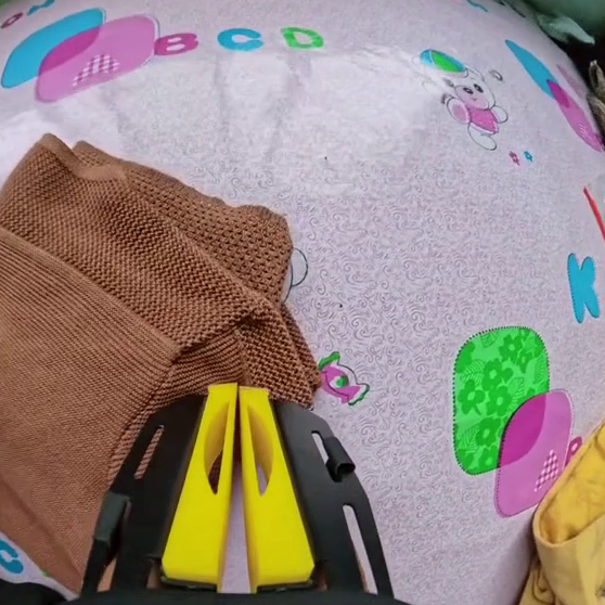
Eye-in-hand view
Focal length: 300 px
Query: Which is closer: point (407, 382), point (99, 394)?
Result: Point (99, 394).
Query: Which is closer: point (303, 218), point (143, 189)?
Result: Point (143, 189).
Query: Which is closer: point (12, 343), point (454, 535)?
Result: Point (12, 343).
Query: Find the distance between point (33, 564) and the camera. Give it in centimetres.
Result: 12.0 centimetres.
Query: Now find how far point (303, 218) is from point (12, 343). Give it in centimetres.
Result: 20.1 centimetres.
